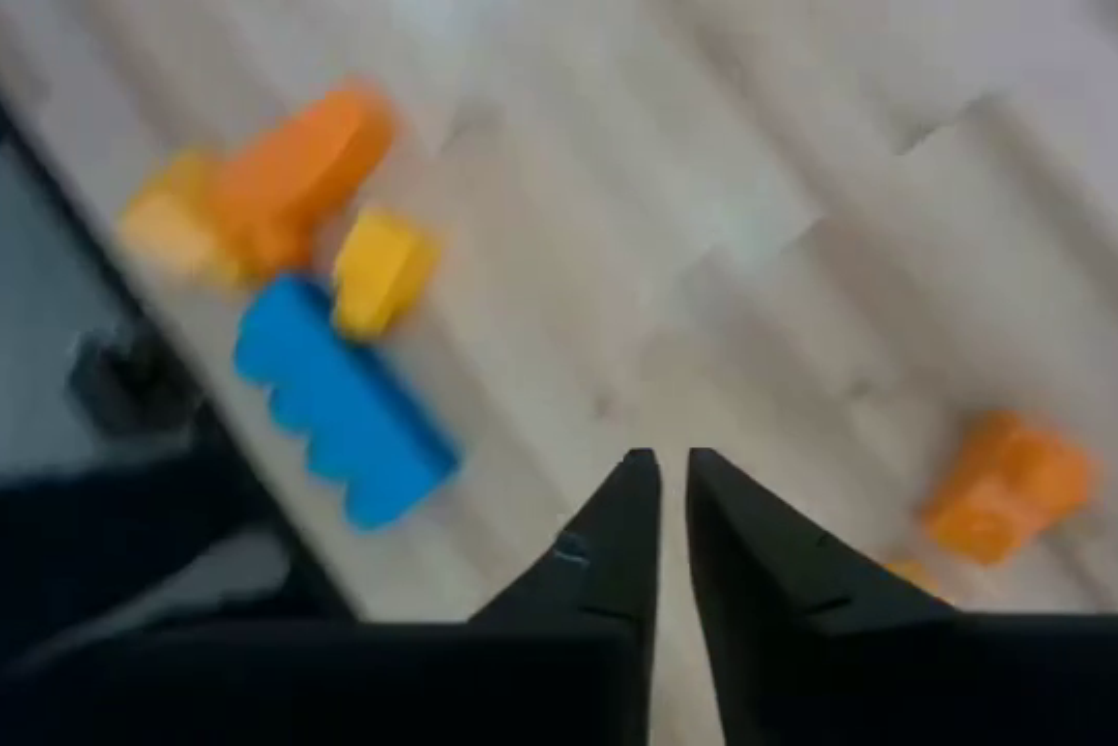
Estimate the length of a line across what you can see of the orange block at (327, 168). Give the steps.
Physical size: about 9.8 cm
Edges: (234, 237), (394, 120)
Apparent size = sqrt((394 - 234)^2 + (237 - 120)^2) = 198 px
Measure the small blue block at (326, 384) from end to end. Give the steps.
Physical size: about 12.7 cm
Edges: (259, 297), (415, 501)
Apparent size = sqrt((415 - 259)^2 + (501 - 297)^2) = 257 px
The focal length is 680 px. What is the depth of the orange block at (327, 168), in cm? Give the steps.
Depth = focal length * physical size / apparent size = 680 * 9.8 / 198 = 33.7 cm
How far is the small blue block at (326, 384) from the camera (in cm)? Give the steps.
Depth = focal length * physical size / apparent size = 680 * 12.7 / 257 = 33.6 cm
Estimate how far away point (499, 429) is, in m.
0.34
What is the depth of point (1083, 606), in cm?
29.3
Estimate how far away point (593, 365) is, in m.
0.33
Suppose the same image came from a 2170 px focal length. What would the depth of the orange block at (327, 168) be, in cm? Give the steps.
Depth = focal length * physical size / apparent size = 2170 * 9.8 / 198 = 107.4 cm
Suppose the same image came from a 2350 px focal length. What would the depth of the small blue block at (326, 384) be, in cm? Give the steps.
Depth = focal length * physical size / apparent size = 2350 * 12.7 / 257 = 116.1 cm
